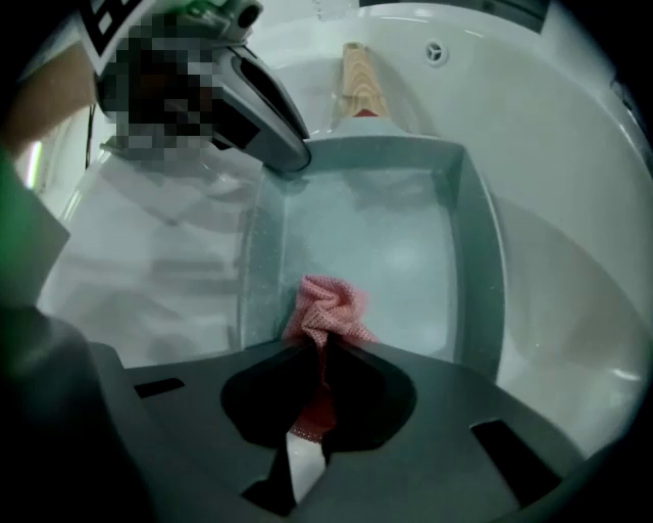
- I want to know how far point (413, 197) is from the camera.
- About 112 mm from the camera.
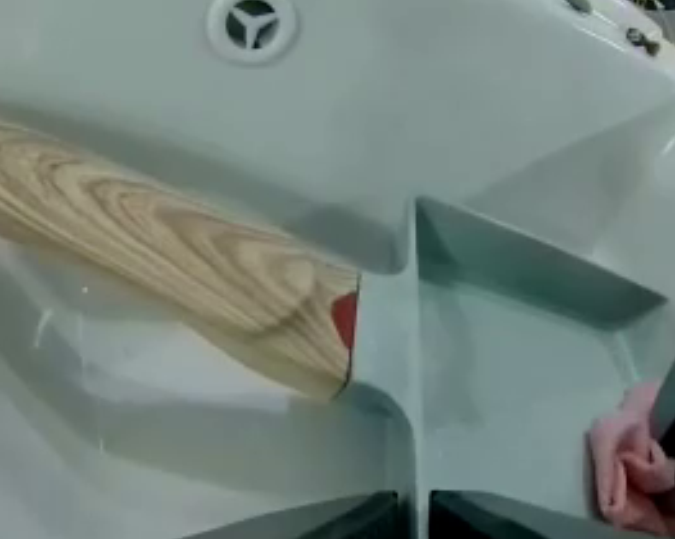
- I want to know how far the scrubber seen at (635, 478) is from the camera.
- About 123 mm from the camera.
